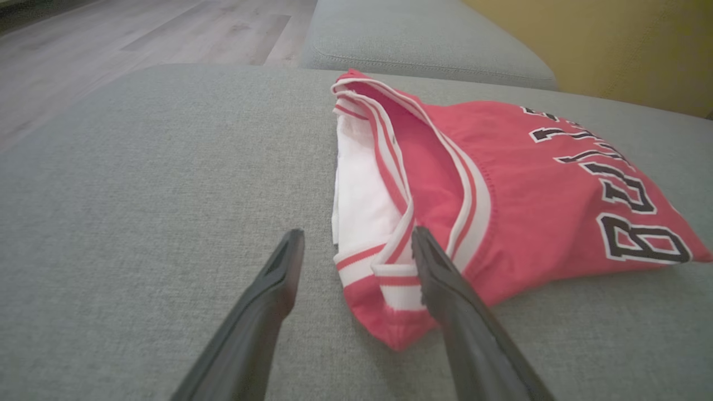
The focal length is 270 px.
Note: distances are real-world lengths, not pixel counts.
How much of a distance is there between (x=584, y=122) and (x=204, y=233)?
1.241 ft

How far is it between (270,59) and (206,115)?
4.270ft

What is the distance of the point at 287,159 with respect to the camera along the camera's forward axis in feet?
0.671

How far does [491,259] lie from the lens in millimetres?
130

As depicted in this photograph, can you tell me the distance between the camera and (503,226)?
0.461 feet

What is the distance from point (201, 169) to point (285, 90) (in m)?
0.144

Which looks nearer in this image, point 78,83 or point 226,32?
point 78,83

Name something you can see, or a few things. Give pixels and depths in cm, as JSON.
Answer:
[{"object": "garment", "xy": [501, 189], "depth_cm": 15.2}]

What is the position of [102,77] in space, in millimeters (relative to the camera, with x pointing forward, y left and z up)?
(1072, 1049, 562)

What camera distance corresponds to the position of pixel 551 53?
63.8 cm

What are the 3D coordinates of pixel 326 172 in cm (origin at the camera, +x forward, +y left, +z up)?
(19.8, 2.1, 2.9)

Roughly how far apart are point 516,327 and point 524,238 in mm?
46

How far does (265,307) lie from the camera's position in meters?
0.072

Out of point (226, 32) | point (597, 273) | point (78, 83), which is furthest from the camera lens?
point (226, 32)

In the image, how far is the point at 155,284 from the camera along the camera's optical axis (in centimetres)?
13.7

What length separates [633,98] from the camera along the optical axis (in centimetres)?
50.7

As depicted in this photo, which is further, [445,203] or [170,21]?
[170,21]

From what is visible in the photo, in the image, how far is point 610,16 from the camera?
1.609ft
